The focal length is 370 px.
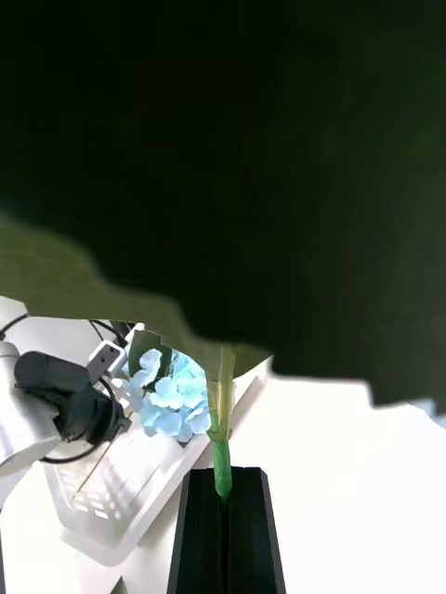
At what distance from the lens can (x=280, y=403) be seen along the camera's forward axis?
0.536 m

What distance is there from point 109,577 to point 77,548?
9.0 centimetres

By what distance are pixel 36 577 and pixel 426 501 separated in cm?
62.0

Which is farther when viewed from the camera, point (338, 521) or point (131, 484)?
point (131, 484)

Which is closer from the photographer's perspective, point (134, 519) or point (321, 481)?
point (321, 481)

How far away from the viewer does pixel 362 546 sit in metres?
0.354

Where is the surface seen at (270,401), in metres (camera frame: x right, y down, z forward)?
(0.079, 0.156, 0.550)

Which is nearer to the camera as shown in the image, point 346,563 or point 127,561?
point 346,563

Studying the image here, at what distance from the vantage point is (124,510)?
1.842 feet

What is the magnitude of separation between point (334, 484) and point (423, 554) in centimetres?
10.2

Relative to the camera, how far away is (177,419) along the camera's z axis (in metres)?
0.536

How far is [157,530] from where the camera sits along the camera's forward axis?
514 millimetres

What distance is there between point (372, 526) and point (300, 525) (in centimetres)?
7.9

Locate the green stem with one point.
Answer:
[221, 459]

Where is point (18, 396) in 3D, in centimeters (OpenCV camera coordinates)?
(-20.1, 9.9, 36.4)

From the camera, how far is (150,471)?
1.923 ft

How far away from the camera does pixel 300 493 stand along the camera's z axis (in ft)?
1.401

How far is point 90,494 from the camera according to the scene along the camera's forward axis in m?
0.604
